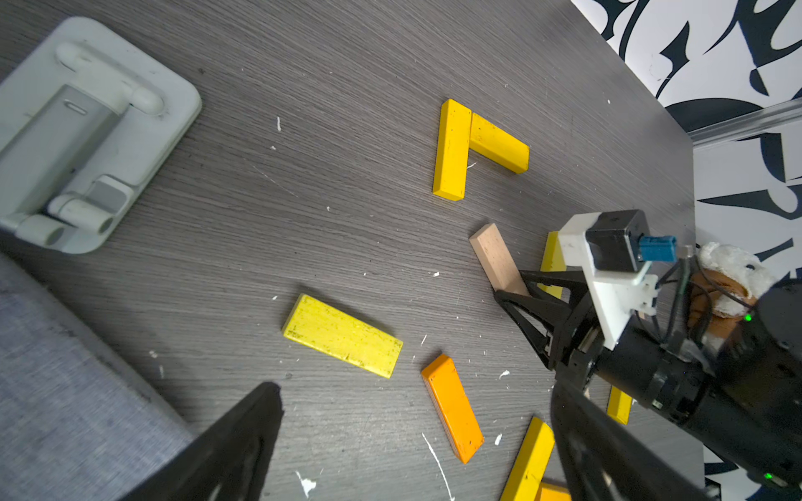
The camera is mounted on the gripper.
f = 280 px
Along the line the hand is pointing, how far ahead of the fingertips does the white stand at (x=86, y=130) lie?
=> 8.7 centimeters
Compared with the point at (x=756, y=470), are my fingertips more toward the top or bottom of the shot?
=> top
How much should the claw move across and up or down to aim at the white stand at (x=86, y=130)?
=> 16.2 centimeters to the left / 7.1 centimeters up
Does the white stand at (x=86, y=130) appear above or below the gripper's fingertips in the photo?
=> above
